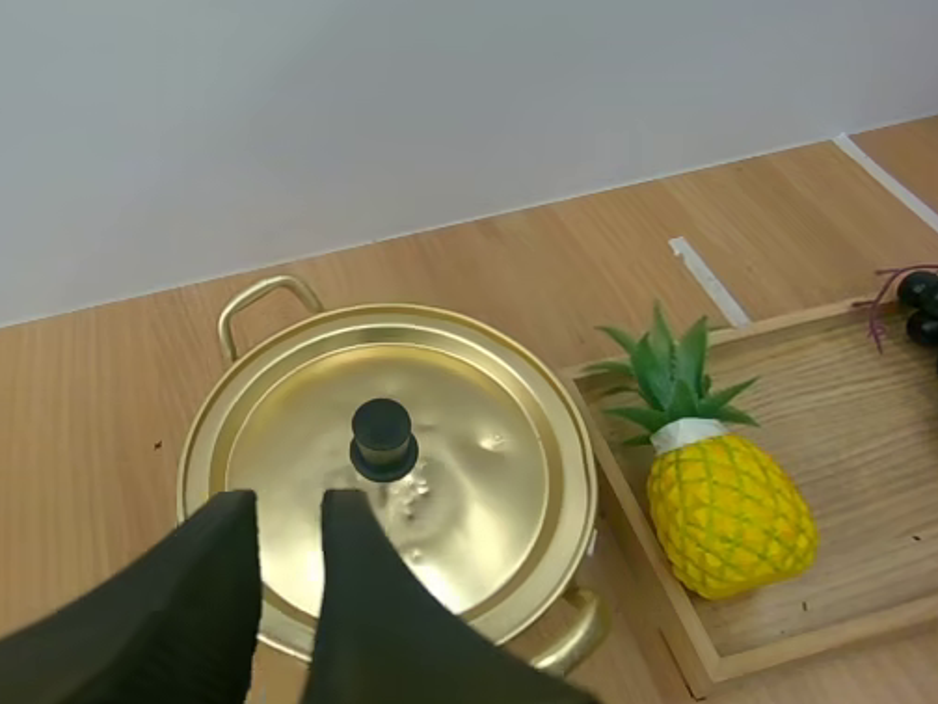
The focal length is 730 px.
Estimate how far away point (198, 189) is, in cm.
41.5
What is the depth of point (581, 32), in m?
0.401
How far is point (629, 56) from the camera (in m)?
0.422
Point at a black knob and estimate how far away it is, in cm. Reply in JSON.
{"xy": [382, 438], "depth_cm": 27.4}
